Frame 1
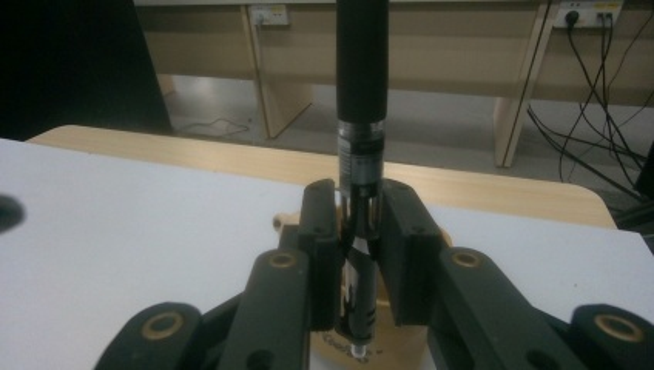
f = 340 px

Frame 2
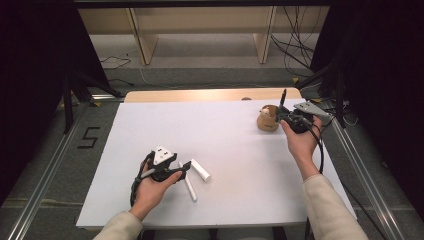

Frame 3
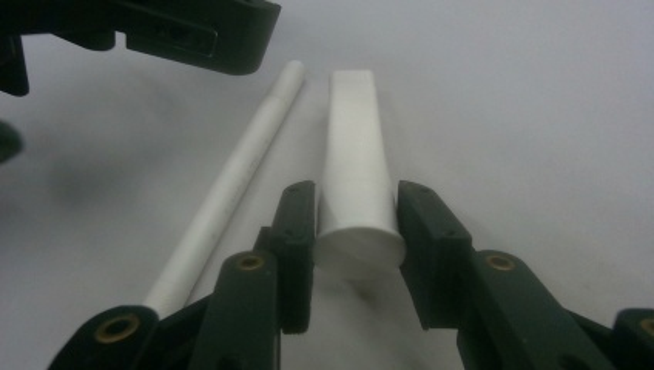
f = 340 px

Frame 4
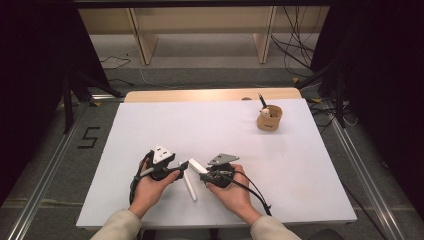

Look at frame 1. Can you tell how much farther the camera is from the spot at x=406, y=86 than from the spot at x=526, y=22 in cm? Roughly 28.6cm.
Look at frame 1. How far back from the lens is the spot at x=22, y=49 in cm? Roughly 91.0cm.
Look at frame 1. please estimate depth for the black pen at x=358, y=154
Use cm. Roughly 8.1cm.
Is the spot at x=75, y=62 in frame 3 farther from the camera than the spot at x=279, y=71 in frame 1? No.
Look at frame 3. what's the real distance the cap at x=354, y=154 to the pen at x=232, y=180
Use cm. Roughly 6.3cm.
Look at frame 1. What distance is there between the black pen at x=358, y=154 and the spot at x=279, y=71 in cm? Roughly 167.6cm.
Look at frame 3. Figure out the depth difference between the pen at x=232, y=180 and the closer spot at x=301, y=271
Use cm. Roughly 6.7cm.
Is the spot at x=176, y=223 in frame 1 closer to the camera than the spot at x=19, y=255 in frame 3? No.
